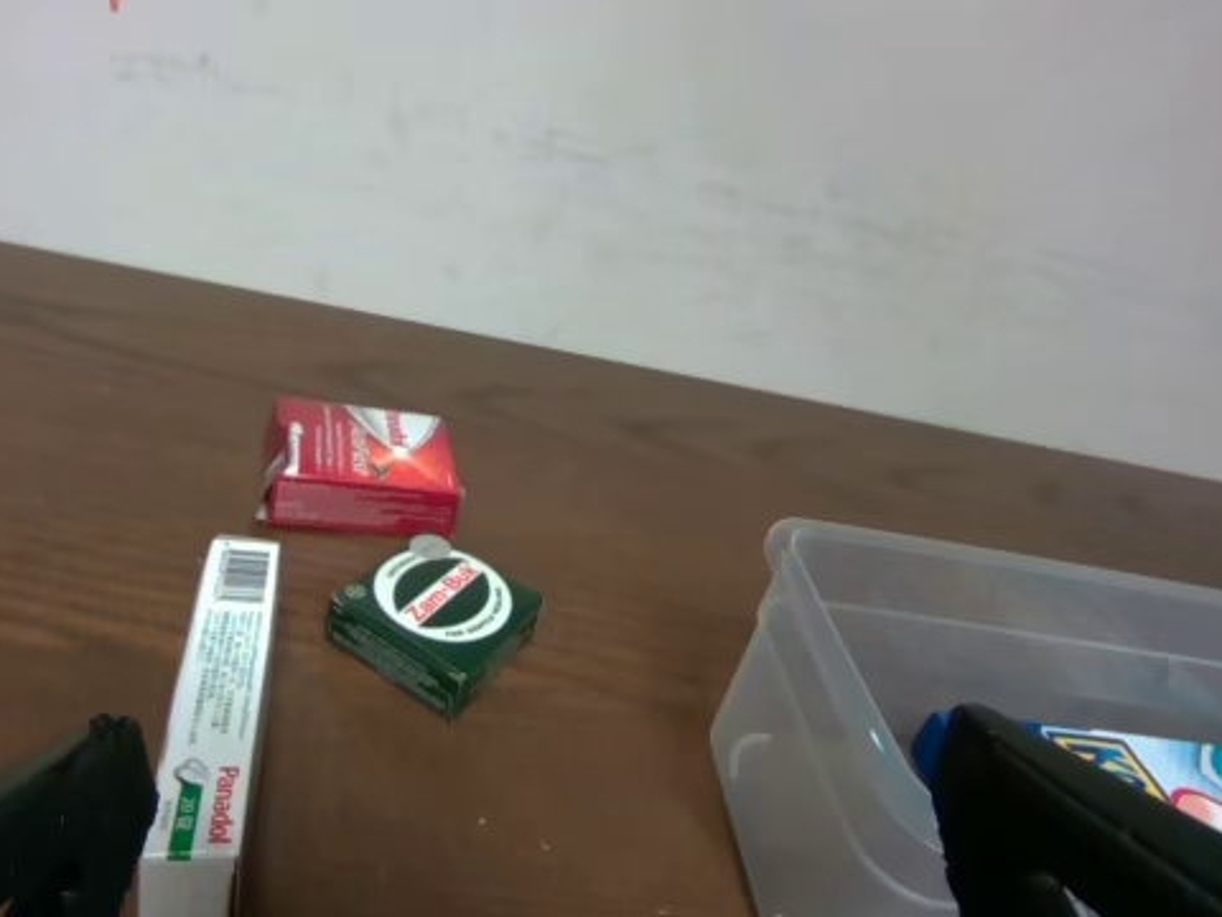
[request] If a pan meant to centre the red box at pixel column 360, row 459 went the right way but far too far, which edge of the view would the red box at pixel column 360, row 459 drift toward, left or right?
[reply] right
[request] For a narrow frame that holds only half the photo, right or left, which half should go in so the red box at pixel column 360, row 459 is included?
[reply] left
